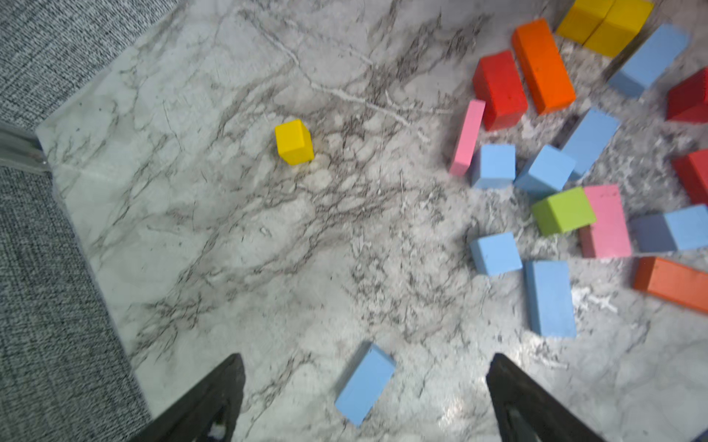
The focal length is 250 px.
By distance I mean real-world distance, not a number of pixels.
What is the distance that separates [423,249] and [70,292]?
40.6 centimetres

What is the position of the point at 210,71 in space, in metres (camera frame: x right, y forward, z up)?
(-0.191, 0.312, 0.181)

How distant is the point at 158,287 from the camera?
27.9 cm

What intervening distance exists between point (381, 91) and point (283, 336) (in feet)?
0.869

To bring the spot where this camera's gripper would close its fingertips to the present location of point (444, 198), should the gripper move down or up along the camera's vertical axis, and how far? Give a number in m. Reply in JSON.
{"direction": "up", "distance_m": 0.075}

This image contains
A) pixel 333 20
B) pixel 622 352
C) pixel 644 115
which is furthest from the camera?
pixel 333 20

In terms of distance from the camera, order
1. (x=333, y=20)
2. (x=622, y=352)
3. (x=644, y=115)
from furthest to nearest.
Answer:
(x=333, y=20) → (x=644, y=115) → (x=622, y=352)

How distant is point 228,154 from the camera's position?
291 mm

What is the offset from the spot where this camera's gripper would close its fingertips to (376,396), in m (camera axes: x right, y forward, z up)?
(0.013, 0.122, -0.091)

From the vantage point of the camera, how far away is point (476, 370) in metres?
0.222

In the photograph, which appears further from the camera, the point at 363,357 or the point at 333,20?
the point at 333,20

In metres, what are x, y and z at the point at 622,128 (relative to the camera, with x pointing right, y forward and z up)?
(0.245, 0.233, 0.085)

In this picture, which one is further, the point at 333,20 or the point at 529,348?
the point at 333,20

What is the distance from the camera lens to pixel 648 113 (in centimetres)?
23.2

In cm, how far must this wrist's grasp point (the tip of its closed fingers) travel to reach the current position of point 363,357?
15.8

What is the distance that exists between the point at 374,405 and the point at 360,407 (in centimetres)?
2.0

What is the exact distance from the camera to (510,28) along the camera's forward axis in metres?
0.263

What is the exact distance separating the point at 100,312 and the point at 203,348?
139mm

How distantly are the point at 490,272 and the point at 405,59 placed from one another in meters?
0.228

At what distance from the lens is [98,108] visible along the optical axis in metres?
0.329

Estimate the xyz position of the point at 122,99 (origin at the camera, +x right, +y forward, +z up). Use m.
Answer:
(-0.315, 0.326, 0.154)

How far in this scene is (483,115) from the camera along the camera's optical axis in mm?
227

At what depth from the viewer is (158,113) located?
12.37 inches

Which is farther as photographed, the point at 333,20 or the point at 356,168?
the point at 333,20

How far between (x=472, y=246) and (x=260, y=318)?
8.71 inches

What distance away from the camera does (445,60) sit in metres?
0.269

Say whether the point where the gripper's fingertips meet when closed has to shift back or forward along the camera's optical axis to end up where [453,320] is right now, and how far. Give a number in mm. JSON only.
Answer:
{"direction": "forward", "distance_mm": 135}
